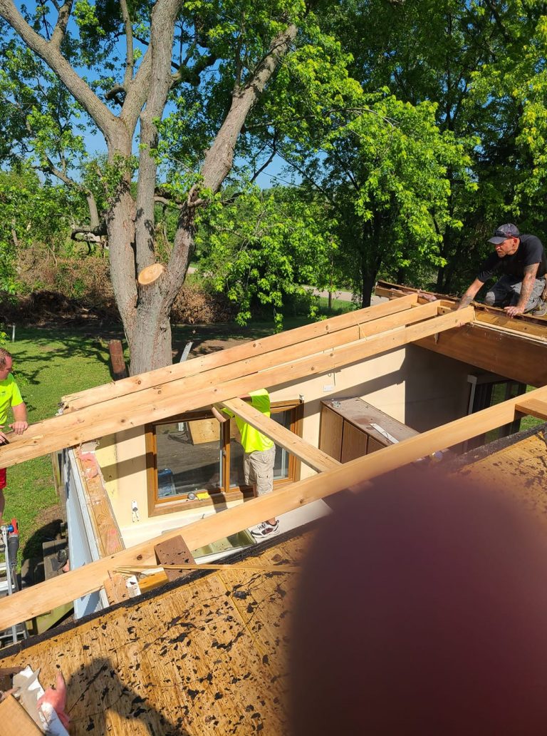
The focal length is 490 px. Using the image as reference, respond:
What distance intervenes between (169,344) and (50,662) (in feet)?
31.2

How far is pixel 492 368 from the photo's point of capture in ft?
19.1

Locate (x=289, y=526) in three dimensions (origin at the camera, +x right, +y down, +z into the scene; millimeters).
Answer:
(233, 2300, 7039)

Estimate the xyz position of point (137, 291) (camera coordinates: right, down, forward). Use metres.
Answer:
(-3.06, -1.72, 10.88)

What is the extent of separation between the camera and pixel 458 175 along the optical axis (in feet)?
54.2

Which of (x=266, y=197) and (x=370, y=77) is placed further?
(x=370, y=77)

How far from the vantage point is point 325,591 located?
1675 mm

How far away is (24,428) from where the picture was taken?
3.96 meters

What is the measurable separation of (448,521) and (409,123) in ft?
41.4

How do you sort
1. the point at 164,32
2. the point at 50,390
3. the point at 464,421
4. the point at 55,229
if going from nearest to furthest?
the point at 464,421
the point at 164,32
the point at 55,229
the point at 50,390

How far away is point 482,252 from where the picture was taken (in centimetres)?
1809

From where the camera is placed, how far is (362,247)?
1703 centimetres

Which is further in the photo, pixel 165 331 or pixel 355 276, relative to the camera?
pixel 355 276

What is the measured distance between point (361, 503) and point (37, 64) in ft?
46.5

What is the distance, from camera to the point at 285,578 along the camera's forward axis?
6.06ft

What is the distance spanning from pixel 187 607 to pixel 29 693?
1.80ft

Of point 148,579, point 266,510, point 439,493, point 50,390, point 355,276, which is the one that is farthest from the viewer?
point 355,276

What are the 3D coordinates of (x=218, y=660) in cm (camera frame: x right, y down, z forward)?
(-18, 97, 161)

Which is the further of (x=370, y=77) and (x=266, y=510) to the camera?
(x=370, y=77)

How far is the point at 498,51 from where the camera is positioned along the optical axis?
51.7 feet

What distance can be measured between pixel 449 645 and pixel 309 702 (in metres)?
0.44

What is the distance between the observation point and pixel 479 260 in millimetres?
18594

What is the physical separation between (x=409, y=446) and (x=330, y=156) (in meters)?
15.2
